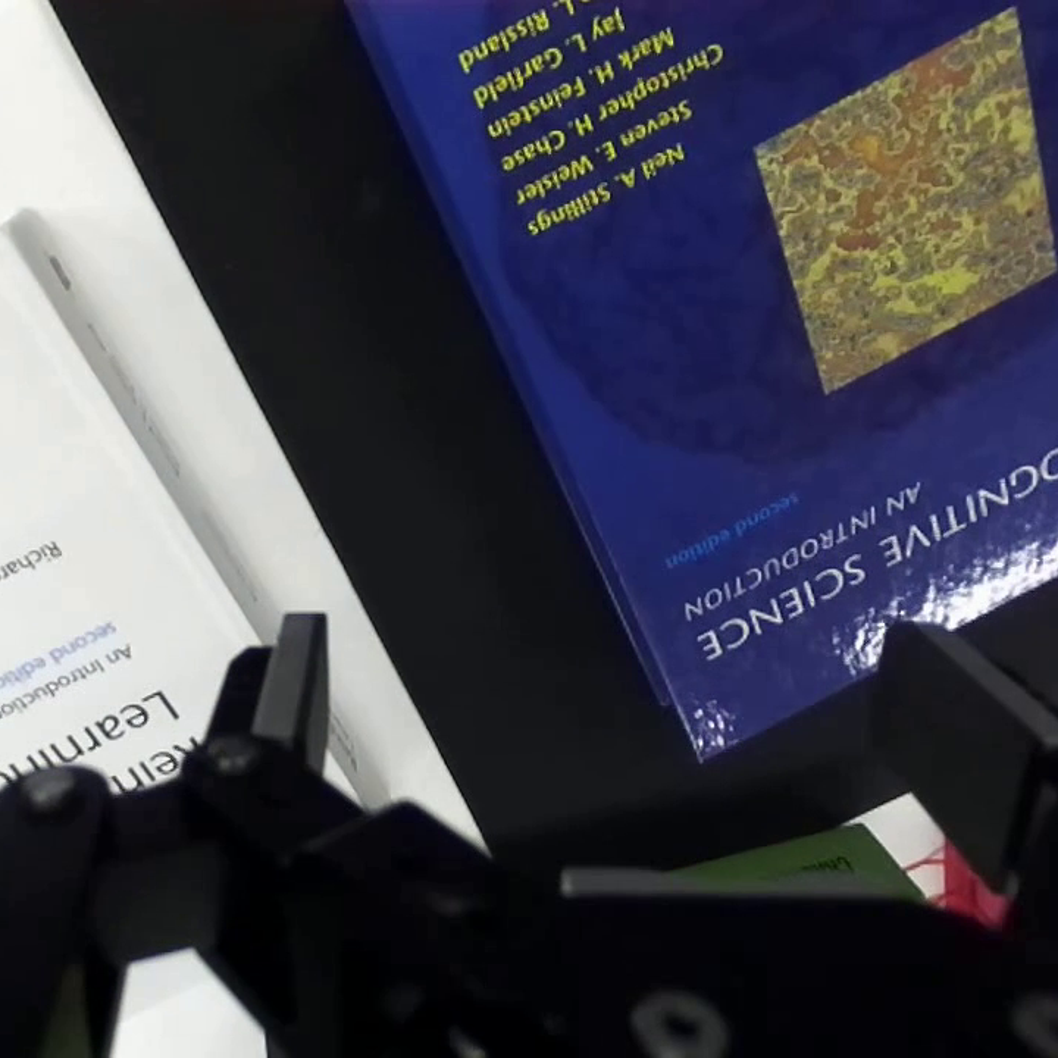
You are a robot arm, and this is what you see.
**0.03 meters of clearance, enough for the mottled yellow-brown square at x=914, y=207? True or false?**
False.

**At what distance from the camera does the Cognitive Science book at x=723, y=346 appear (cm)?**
27.4 centimeters from the camera.

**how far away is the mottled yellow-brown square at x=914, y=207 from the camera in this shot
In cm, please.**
Estimated at 26.8 centimeters.

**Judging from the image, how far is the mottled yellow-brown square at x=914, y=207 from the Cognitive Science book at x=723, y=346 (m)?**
Around 0.061 meters.

